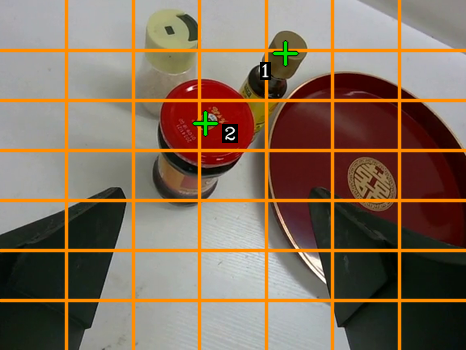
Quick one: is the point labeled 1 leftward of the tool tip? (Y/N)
N

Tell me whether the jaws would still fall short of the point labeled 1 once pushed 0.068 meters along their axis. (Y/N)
Y

